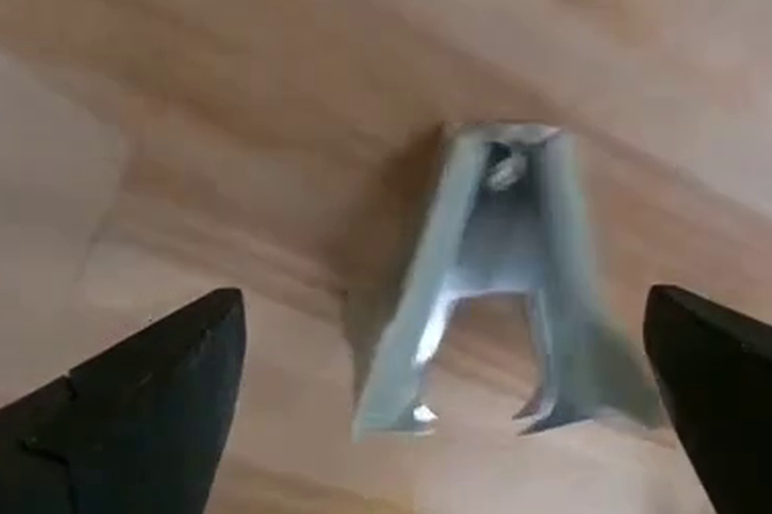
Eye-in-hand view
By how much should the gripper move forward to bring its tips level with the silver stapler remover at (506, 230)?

Still 7 millimeters.

